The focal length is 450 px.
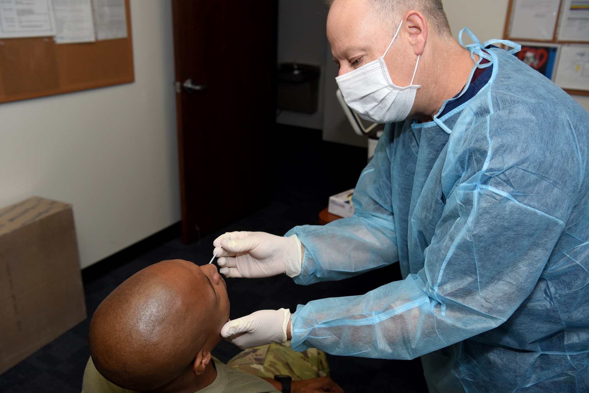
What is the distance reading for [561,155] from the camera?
0.74 m

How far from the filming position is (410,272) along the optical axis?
3.61ft

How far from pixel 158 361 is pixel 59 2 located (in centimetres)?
183

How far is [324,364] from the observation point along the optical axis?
1.48 metres

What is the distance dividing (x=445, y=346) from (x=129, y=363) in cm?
59

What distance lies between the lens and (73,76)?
215 cm

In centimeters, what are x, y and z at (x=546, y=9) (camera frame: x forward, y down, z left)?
(221, -92, -124)

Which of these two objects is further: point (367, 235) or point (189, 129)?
point (189, 129)

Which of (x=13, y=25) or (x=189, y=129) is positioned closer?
(x=13, y=25)

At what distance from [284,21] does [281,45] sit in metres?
0.27

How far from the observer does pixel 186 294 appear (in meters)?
0.95

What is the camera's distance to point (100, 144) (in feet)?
7.80

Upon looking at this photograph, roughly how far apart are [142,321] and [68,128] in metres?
1.66

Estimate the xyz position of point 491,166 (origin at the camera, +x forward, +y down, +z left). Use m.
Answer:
(0.73, -0.05, -0.32)

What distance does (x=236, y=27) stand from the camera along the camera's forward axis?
2.78 meters

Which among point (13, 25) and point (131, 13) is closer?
point (13, 25)

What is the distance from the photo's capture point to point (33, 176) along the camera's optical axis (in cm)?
209

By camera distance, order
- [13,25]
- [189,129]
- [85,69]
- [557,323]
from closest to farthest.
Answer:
[557,323]
[13,25]
[85,69]
[189,129]

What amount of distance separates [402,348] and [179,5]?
2153 millimetres

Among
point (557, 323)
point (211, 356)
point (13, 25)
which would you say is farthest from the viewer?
point (13, 25)

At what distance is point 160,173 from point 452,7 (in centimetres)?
191

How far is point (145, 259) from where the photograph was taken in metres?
2.74

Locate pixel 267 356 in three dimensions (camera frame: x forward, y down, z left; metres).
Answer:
(1.37, 0.49, 0.08)
